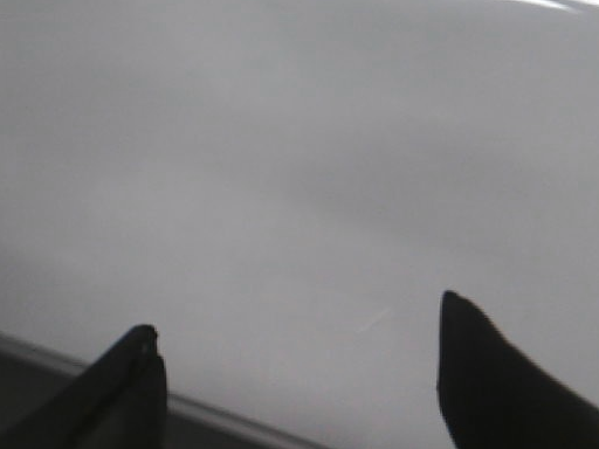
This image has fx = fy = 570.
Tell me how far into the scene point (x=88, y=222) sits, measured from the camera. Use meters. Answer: Point (x=88, y=222) sits about 0.42 m away.
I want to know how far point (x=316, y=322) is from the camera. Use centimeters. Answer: Around 39 cm.
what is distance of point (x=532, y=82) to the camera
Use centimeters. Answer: 29 cm, roughly.
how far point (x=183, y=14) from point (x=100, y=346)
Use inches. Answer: I get 11 in.
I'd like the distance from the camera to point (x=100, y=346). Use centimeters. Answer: The camera is 46 cm from point (x=100, y=346).
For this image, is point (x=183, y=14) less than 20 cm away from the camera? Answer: no
